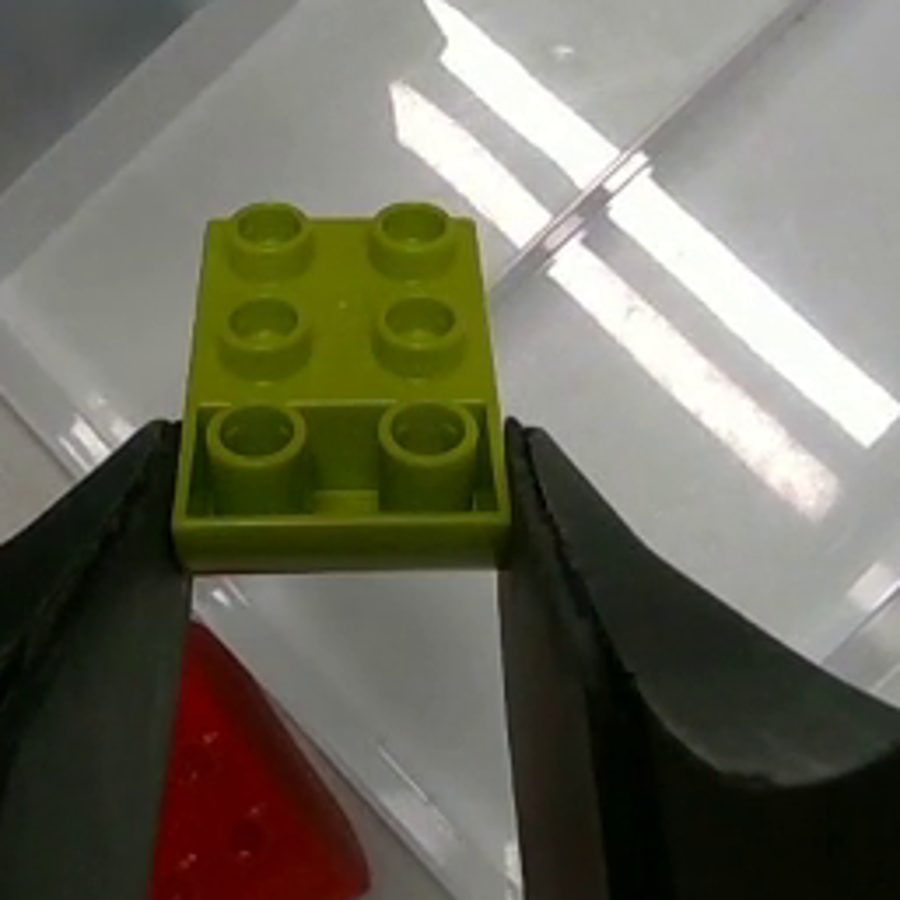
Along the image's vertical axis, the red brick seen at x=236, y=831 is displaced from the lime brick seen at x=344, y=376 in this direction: down.
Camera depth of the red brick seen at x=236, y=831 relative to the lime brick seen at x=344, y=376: farther.
